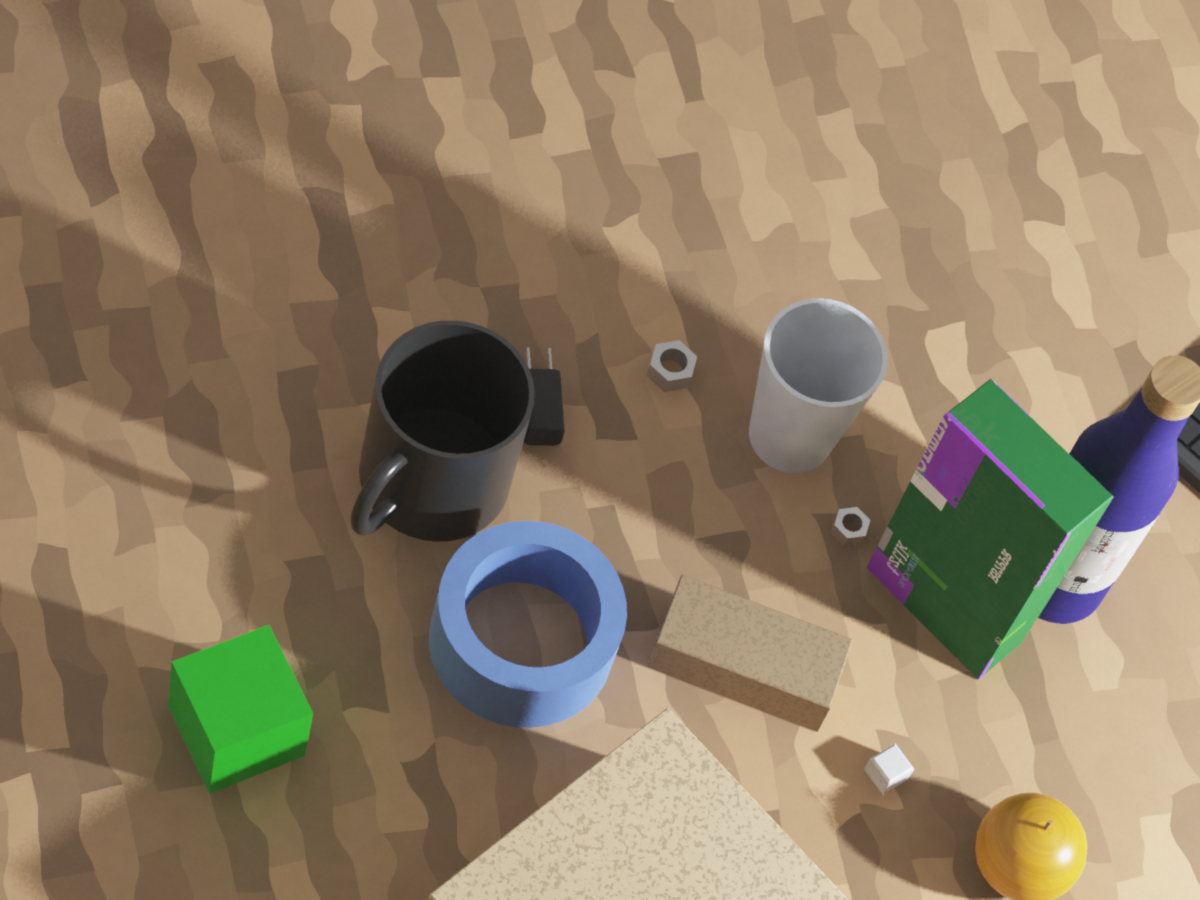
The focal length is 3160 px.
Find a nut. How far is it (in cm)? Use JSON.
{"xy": [676, 355], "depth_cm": 188.5}
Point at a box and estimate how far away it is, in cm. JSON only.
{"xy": [987, 528], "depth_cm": 171.8}
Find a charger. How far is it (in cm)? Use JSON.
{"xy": [545, 406], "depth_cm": 183.8}
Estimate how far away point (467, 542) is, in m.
1.755
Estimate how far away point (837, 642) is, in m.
1.778
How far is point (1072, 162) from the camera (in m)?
2.011
